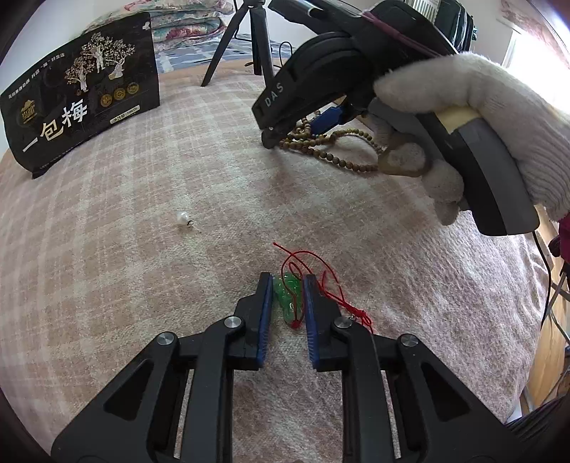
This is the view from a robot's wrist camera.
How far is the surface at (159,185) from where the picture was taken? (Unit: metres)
0.151

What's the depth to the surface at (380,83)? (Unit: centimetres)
7.6

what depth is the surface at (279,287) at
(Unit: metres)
0.119

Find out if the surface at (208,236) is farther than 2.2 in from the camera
Yep.

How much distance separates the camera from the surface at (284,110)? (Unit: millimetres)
119

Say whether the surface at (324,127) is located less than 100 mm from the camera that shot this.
Nope.

